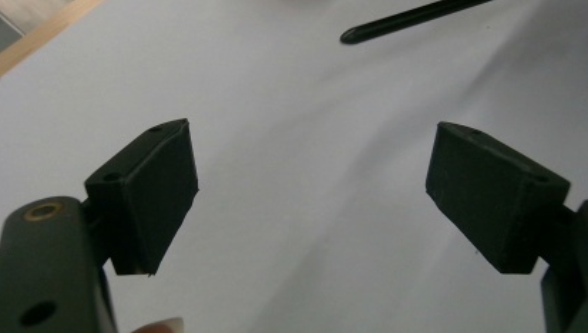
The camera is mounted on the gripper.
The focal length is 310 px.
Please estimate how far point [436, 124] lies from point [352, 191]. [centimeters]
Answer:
6 cm.
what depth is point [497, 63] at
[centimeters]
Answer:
19 cm.
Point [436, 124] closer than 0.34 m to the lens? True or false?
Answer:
True.
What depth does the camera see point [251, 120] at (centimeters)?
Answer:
21 cm.
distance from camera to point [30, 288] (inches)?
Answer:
2 in.
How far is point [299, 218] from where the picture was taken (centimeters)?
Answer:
17 cm.
